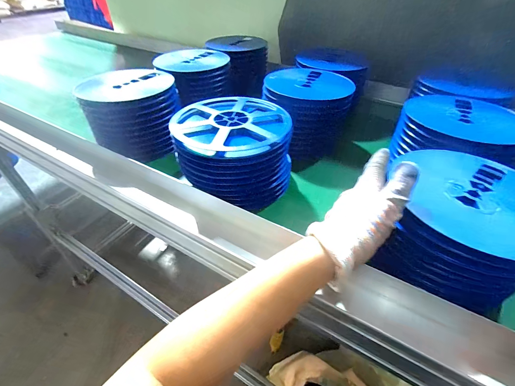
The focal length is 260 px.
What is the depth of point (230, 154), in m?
0.36
